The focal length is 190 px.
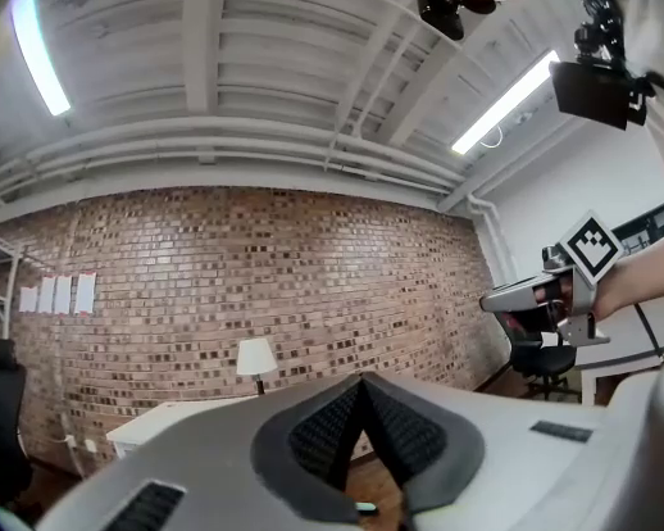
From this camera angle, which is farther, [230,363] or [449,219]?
[449,219]

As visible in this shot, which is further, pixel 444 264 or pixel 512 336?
pixel 444 264

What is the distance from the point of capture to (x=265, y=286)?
131.2 centimetres

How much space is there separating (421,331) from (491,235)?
1.684m

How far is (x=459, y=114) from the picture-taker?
1.458 meters

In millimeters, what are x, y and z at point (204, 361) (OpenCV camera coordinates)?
(-810, 580, 1020)

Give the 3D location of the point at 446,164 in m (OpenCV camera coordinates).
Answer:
(1.491, -1.372, 2.165)

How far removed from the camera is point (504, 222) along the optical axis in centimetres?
198.1

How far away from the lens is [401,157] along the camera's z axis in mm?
1590

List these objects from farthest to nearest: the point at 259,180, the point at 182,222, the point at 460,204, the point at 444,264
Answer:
the point at 460,204
the point at 444,264
the point at 259,180
the point at 182,222

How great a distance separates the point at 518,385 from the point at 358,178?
9.404 feet

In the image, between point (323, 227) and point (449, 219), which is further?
point (449, 219)

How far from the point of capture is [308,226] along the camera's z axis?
5.178ft

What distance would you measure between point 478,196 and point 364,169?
4.908ft

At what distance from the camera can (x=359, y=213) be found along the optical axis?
1.802 metres

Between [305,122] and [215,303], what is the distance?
168.9 cm

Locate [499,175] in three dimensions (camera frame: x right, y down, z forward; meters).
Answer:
(1.871, -1.078, 1.639)

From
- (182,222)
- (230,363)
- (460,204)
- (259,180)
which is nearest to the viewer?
(230,363)

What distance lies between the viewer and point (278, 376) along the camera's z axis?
1.128 m

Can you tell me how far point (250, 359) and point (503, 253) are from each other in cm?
284.5

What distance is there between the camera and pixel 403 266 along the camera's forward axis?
68.97 inches

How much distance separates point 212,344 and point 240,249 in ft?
2.202

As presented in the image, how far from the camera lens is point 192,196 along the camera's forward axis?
4.422 ft
